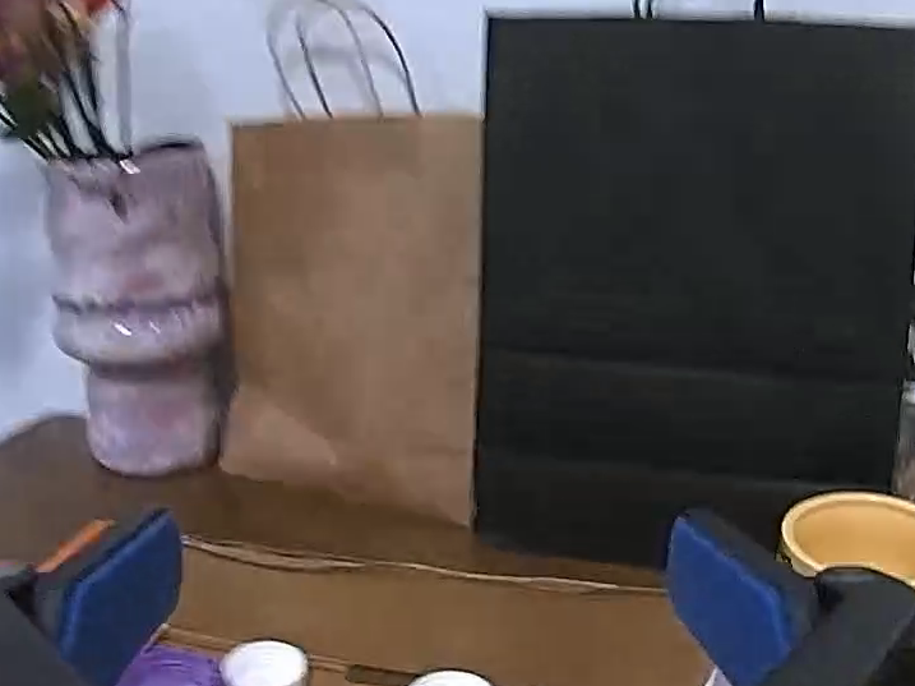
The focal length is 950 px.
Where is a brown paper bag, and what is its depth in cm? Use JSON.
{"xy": [356, 295], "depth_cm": 64.4}
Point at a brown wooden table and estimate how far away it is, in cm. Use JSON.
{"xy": [363, 526], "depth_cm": 62.7}
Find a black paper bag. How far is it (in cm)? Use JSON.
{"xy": [702, 271], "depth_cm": 51.8}
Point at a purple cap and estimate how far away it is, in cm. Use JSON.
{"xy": [166, 685], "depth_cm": 41.9}
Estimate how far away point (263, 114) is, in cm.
71.0
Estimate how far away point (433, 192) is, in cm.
61.3
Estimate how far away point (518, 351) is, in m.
0.569
